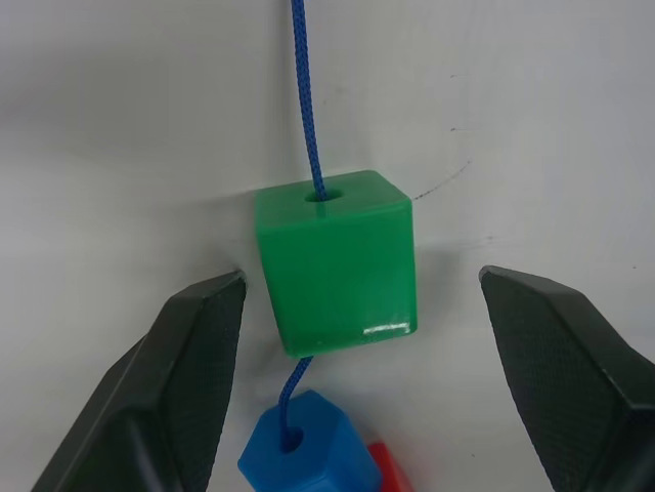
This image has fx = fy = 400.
The distance between the lens and point (145, 128) is 9cm.
Point (314, 460) has a depth from the camera of 10cm.
The segment joining point (329, 246) and point (145, 128) has a length of 5cm.
In camera coordinates, point (471, 151) has a depth of 10cm.
Point (516, 220) has a depth from the camera of 11cm.
The estimated depth of point (329, 246) from the camera is 8cm.
Between point (485, 223) and point (201, 16), the one that lies farther from the camera is point (485, 223).
Straight-line distance, point (314, 460) to point (471, 151): 9cm.
